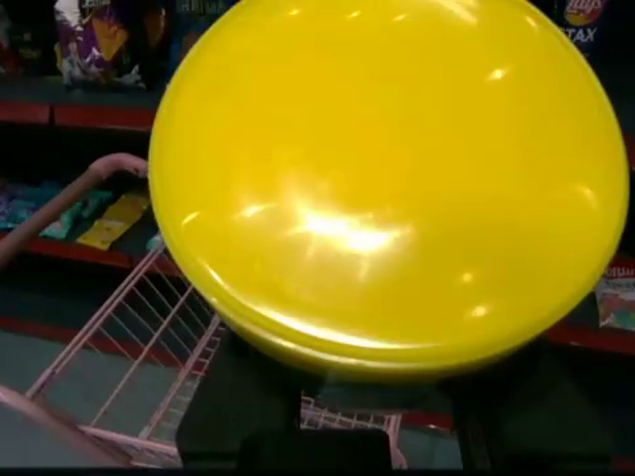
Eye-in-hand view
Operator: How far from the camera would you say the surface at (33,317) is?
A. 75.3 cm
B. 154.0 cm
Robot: B
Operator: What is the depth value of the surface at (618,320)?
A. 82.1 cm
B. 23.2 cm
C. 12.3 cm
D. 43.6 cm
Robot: A
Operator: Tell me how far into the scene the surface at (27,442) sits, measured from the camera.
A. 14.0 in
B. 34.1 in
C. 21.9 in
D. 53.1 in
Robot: D
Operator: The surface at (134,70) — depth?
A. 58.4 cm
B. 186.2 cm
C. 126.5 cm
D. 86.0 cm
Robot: D
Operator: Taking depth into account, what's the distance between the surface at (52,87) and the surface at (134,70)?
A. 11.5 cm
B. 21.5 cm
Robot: B
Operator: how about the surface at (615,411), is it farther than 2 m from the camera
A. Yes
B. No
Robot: B
